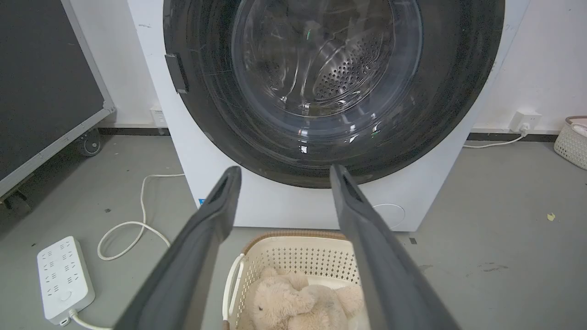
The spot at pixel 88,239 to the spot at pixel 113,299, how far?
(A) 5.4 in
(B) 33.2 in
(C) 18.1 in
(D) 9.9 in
D
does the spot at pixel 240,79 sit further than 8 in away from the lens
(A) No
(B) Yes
B
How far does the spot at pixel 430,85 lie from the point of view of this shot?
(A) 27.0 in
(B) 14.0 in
B
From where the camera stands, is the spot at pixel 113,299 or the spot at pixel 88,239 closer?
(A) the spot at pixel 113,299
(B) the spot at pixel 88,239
A
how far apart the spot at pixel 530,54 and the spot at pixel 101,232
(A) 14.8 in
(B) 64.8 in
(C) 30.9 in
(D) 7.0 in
B
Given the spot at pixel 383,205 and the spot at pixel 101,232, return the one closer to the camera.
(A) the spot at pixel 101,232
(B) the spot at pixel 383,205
B
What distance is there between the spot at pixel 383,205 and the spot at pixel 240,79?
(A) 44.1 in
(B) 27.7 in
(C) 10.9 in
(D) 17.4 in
D
